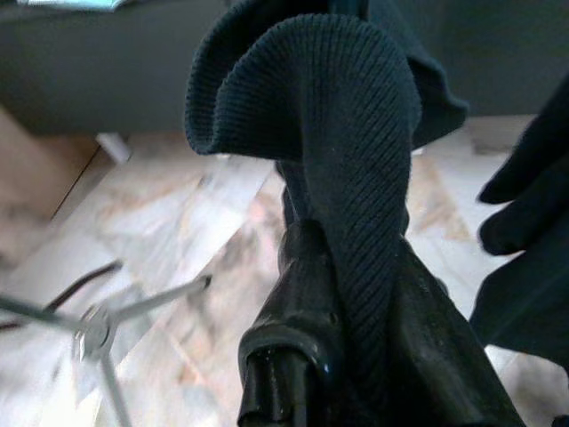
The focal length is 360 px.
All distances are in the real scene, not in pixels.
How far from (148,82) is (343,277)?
0.918 m

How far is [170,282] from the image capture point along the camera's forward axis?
3.151 ft

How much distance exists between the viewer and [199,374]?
80.2 cm

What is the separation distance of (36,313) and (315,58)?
57.3cm

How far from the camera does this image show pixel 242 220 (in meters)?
1.038

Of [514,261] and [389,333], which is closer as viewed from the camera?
[389,333]

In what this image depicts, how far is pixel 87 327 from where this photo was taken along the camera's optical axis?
554 millimetres

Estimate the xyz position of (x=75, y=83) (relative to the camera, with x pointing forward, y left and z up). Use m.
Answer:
(0.900, 0.529, 0.320)

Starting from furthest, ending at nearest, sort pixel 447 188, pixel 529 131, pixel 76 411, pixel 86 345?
pixel 447 188 > pixel 76 411 > pixel 86 345 > pixel 529 131

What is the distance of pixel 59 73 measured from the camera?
34.84 inches

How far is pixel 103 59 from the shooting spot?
82.8 centimetres

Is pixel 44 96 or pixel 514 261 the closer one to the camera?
pixel 514 261

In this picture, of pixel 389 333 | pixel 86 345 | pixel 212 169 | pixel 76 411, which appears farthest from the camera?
pixel 212 169

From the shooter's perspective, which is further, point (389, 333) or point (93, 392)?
point (93, 392)

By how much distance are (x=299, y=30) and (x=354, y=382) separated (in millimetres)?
59

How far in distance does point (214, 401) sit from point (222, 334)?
0.471 feet

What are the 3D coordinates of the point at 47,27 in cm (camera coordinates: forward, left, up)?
(80.1, 53.3, 41.1)

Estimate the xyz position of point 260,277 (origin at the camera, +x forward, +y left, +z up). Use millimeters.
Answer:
(914, 60, -174)

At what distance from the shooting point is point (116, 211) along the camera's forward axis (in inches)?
46.00

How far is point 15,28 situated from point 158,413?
36.43 inches

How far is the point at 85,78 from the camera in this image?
0.879 meters

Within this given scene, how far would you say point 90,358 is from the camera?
1.816ft

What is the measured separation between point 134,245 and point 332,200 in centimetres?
110.4
